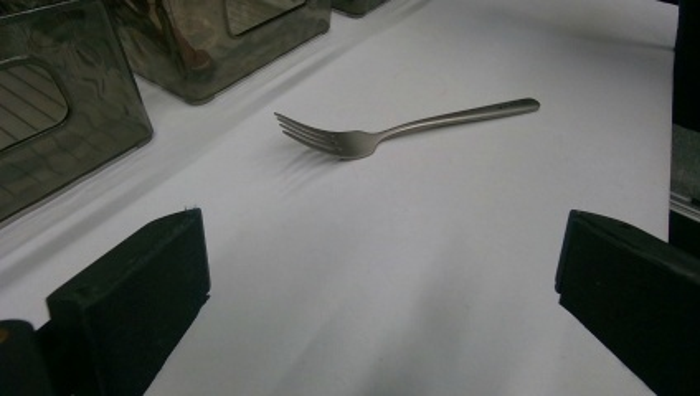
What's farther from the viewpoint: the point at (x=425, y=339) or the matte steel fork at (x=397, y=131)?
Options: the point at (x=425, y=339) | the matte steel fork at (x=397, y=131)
the matte steel fork at (x=397, y=131)

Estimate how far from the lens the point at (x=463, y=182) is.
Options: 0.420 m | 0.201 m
0.201 m

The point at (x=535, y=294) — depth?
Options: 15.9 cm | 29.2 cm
15.9 cm

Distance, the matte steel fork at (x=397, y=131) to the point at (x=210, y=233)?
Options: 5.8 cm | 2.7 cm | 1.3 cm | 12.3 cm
12.3 cm

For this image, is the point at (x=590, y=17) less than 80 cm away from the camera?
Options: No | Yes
Yes

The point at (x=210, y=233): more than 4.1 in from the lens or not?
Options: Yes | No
Yes

